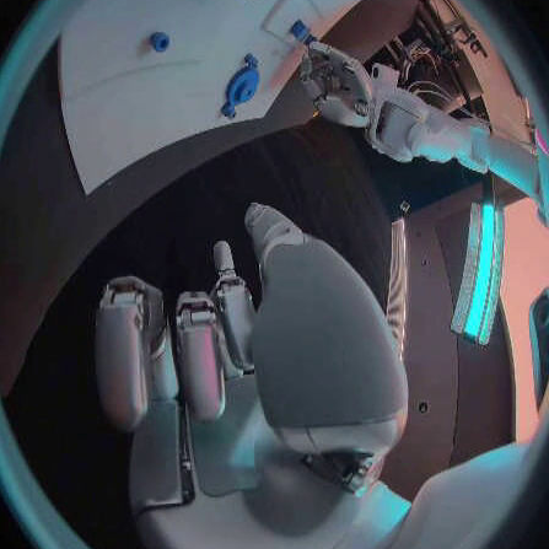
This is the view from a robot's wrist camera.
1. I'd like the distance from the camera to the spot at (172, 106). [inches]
5.5 in.
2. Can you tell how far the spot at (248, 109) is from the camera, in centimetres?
27.8 cm.
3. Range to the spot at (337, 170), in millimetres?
1435 mm.
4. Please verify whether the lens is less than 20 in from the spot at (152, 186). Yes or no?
Yes.
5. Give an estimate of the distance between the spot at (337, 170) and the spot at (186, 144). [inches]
61.5 in.
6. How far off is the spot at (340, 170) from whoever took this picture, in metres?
1.490 m.
